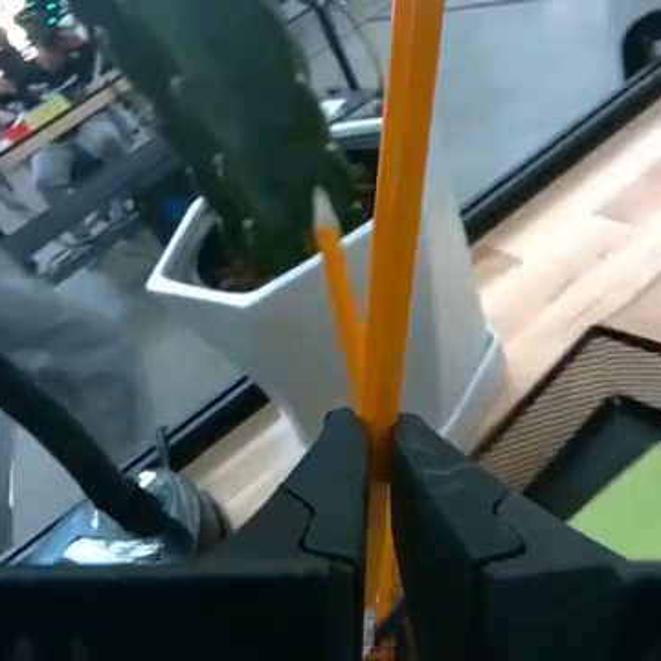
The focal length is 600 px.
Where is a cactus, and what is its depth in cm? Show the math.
Position in the image: (210, 57)
Edge pixels: (168, 141), (304, 60)
Size in pixels = √((304 − 168)² + (141 − 60)²) = 158 px
True size ≈ 6.0 cm
Distance from the camera = focal length × true size ÷ size in pixels = 600 × 6.0 ÷ 158 = 22.8 cm
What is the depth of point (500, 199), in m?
0.43
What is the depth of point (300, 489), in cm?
7.4
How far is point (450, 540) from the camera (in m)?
0.07
